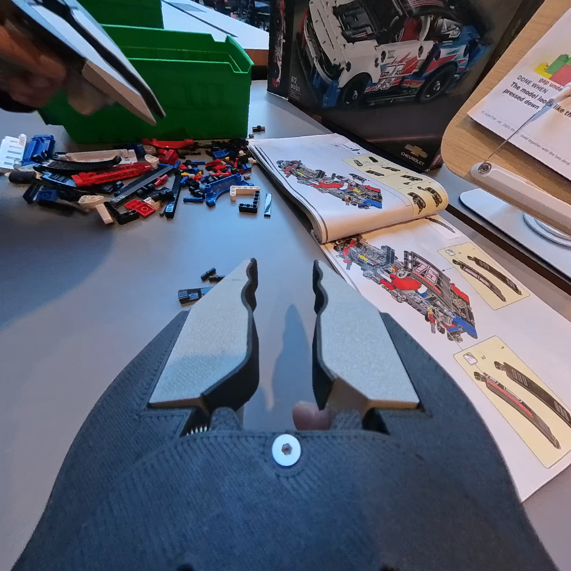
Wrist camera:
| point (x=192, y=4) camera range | 110.2 centimetres |
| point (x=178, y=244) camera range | 26.0 centimetres |
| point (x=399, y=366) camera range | 7.3 centimetres |
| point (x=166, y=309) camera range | 21.2 centimetres |
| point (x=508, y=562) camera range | 3.7 centimetres |
